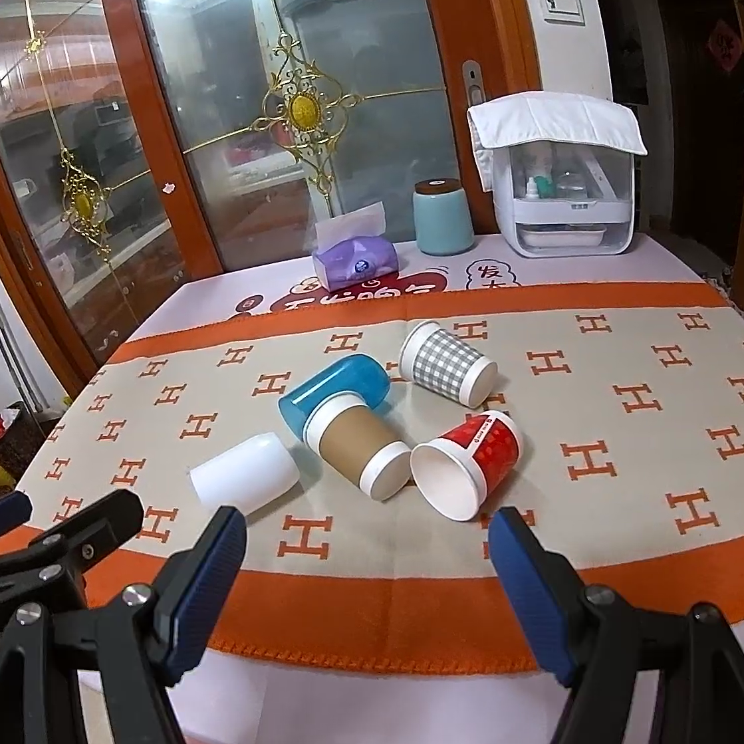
(1) If I poke the white plastic cup at <245, 472> on its left side, will it slide toward the centre of the photo?
Solution: Yes
(2) Setting something down next to the brown paper cup at <360, 442> but not between the white plastic cup at <245, 472> and the brown paper cup at <360, 442>, which side of the brown paper cup at <360, 442> should it go, right or left?
Solution: Right
